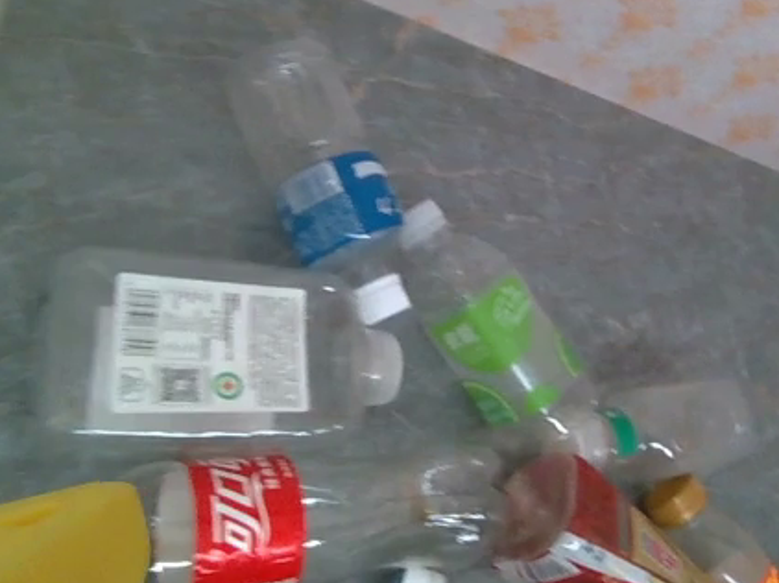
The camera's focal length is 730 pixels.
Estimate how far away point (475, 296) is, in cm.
41.3
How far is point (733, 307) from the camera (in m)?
0.660
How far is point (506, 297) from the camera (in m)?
0.421
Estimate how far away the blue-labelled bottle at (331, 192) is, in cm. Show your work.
Real span ≈ 13.6 cm
Opposite edges: (267, 49), (370, 278)
Span in pixels = √((370 - 267)² + (278 - 49)²) = 251 px
Depth = focal length × real span / span in pixels = 730 × 13.6 / 251 = 39.6 cm
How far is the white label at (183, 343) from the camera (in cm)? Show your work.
Real span ≈ 8.3 cm
Opposite edges: (113, 343), (305, 343)
Span in pixels = 305 - 113 = 192 px
Depth = focal length × real span / span in pixels = 730 × 8.3 / 192 = 31.6 cm
